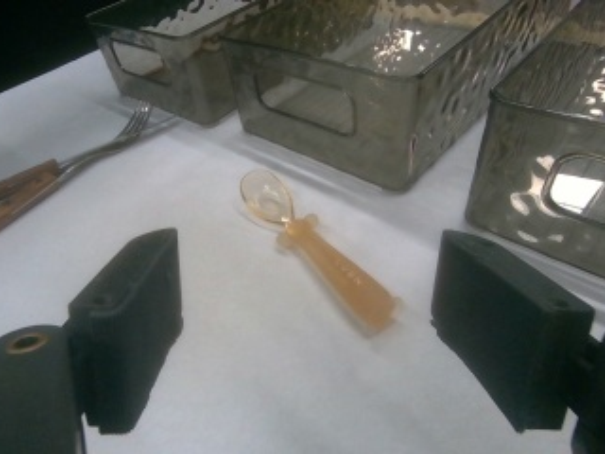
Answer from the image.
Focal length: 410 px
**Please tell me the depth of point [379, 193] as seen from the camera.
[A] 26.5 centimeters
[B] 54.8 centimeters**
A

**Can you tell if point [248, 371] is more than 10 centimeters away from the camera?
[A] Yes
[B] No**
A

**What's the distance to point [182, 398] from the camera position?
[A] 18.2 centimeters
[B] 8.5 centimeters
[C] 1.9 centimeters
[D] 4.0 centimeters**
A

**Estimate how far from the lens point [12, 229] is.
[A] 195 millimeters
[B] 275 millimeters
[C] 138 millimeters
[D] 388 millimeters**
B

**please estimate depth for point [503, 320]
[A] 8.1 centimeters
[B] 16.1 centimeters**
A

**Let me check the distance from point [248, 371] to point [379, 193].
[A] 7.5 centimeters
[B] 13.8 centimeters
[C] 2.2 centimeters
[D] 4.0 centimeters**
B

